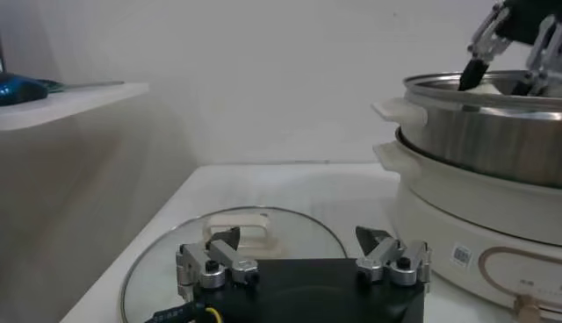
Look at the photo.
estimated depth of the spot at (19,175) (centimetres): 74.1
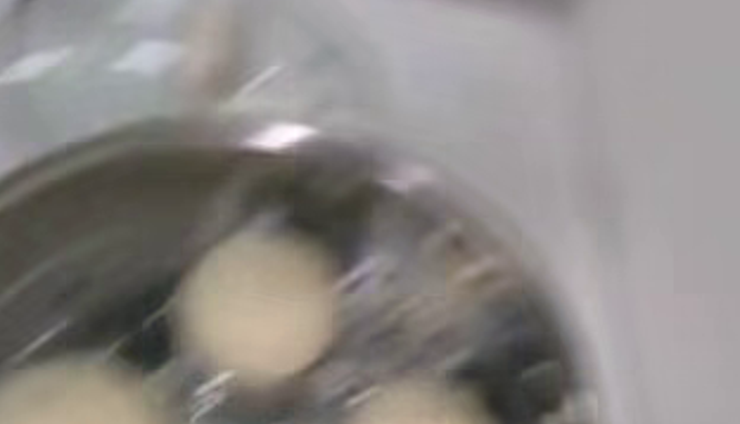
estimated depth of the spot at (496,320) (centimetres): 38.2
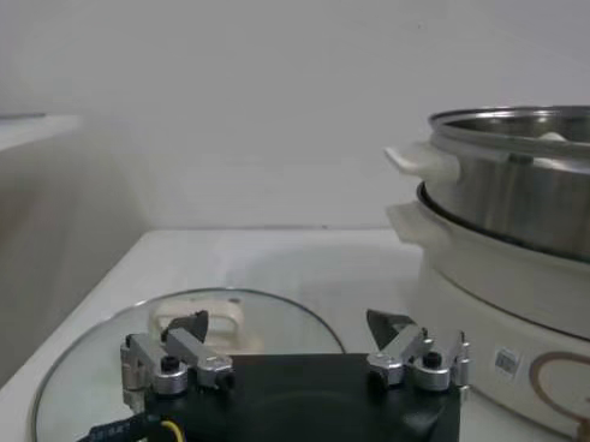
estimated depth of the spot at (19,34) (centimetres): 58.4
